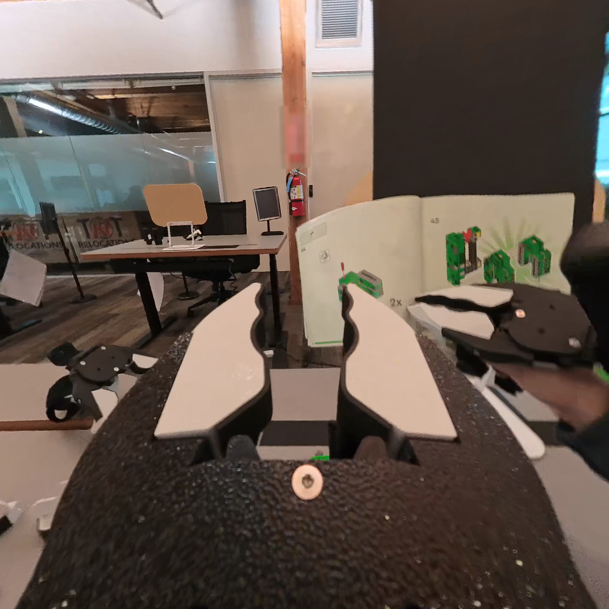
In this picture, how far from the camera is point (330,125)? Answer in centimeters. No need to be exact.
around 317 cm
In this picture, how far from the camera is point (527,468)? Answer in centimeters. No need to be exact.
around 6 cm
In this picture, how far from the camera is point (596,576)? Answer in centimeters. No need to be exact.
around 24 cm
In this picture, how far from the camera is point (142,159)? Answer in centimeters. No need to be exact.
around 342 cm
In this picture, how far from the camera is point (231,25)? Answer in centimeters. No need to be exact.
around 281 cm
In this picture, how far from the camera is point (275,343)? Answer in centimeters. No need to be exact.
around 191 cm
